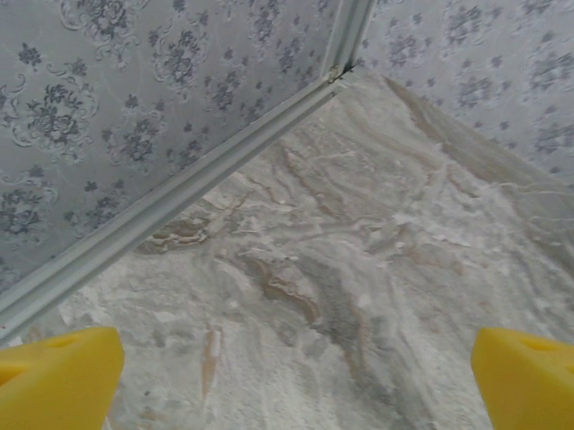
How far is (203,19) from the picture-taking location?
0.301 metres

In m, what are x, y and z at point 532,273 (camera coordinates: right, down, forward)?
(0.250, 0.061, 0.362)

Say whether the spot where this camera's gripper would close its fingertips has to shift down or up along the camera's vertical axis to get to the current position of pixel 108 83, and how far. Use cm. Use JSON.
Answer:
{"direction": "up", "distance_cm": 13.5}

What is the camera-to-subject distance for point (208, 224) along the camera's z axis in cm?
32.8

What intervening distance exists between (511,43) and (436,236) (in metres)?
0.258

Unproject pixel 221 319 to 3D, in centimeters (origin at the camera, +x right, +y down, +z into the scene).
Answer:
(-5.6, 8.3, 28.2)

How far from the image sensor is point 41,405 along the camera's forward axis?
66 mm

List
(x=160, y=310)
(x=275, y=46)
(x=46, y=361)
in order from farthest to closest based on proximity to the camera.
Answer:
(x=275, y=46)
(x=160, y=310)
(x=46, y=361)

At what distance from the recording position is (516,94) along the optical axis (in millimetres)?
443

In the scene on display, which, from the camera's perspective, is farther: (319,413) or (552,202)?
(552,202)

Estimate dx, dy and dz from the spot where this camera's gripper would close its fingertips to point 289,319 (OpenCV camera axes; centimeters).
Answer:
(-0.3, 5.1, 19.9)

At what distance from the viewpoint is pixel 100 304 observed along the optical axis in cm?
27.2

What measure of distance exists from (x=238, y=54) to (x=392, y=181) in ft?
0.714

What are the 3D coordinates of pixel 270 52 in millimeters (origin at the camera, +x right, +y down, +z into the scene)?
(-25, -193, 414)

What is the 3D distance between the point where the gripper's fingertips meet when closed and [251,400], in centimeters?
19.1

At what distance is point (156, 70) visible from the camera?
0.294 metres

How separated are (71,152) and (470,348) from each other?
371mm

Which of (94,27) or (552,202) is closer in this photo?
(94,27)

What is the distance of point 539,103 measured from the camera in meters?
0.434

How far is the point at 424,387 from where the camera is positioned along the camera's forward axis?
0.280 m

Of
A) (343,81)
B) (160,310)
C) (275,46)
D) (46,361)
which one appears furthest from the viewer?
(343,81)

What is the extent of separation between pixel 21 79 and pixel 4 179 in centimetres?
7.5

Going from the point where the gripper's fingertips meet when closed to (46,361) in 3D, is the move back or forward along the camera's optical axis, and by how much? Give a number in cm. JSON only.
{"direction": "back", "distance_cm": 2.3}

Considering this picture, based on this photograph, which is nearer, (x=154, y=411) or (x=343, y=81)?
(x=154, y=411)

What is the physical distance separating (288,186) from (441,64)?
29.4 cm

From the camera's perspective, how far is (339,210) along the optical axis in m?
0.364

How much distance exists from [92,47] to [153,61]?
0.055 meters
